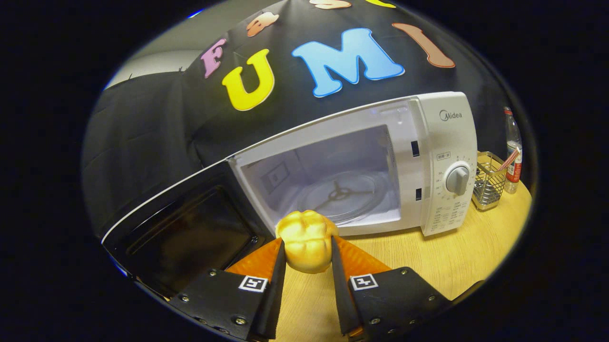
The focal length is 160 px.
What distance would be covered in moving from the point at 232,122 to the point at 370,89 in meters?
0.601

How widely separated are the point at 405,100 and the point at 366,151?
0.290m

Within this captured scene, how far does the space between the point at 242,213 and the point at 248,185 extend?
6.2 centimetres

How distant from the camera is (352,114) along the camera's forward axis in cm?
16.4

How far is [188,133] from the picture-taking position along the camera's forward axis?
2.416 feet

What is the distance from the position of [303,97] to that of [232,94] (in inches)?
14.56

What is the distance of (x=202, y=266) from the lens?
0.156 metres

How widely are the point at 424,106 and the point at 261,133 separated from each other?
59.7 cm

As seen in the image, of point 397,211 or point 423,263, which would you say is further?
point 397,211

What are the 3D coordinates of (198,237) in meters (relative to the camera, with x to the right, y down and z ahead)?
(-0.165, 0.103, 0.173)

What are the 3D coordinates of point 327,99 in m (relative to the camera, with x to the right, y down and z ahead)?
(0.060, -0.294, 0.450)

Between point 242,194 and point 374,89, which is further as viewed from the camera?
point 374,89

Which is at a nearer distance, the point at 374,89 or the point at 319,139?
the point at 319,139

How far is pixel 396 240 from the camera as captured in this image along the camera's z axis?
0.223m

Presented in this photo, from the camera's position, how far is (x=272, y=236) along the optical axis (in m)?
0.313

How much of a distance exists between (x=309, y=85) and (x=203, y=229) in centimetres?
54.5

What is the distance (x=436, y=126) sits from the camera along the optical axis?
0.390 feet

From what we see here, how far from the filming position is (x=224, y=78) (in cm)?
53.9

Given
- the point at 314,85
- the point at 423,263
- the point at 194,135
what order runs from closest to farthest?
the point at 423,263
the point at 314,85
the point at 194,135

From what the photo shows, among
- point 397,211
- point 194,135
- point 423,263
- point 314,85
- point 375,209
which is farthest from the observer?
point 194,135

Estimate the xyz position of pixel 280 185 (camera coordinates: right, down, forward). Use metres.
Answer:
(-0.072, 0.026, 0.390)

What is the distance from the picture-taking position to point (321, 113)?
0.484 metres

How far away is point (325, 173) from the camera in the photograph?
0.493 meters
